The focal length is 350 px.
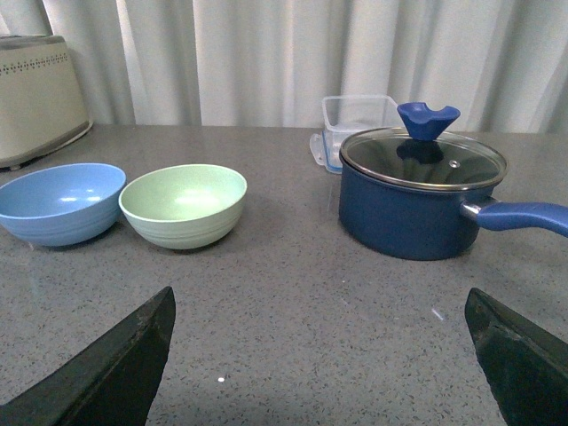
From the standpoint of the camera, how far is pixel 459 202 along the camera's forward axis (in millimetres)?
322

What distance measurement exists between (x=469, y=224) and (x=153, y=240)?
0.309 m

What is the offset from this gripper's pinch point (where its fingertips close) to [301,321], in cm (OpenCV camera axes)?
(0.6, 6.5, 19.5)

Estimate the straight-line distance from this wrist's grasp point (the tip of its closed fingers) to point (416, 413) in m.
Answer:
0.184

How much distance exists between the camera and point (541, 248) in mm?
386

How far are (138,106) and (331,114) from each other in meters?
0.418

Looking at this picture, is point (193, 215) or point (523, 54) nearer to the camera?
point (193, 215)

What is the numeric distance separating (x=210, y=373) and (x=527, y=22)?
2.712ft

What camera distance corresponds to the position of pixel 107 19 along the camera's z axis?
68.5 cm

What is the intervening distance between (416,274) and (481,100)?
0.564 meters

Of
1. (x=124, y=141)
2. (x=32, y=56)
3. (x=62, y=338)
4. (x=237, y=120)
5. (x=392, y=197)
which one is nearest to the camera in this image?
(x=62, y=338)

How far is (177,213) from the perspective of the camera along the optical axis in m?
0.430

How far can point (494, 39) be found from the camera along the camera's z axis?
664mm

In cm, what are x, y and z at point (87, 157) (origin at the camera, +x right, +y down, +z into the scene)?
(-34.6, -10.5, 61.6)

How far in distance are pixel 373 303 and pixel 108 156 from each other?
52.9 cm

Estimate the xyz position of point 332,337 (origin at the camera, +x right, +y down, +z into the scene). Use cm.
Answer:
(3.8, 9.6, 28.2)

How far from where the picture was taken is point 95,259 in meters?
0.368

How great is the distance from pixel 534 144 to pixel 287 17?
1.744 ft

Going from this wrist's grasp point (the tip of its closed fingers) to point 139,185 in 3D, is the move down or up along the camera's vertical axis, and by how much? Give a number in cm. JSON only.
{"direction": "up", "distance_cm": 5.8}

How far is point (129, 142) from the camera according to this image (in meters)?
0.684

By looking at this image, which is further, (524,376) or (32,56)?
(32,56)

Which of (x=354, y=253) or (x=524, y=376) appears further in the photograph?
(x=354, y=253)

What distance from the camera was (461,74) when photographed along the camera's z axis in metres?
0.692

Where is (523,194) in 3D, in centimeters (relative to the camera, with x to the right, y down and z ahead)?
(34.1, -3.2, 49.9)

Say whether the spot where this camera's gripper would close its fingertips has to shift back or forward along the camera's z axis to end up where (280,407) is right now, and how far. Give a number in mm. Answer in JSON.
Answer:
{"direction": "forward", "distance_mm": 132}

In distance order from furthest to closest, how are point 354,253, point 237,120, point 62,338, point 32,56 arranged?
point 237,120, point 32,56, point 354,253, point 62,338

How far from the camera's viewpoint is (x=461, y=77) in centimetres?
69.5
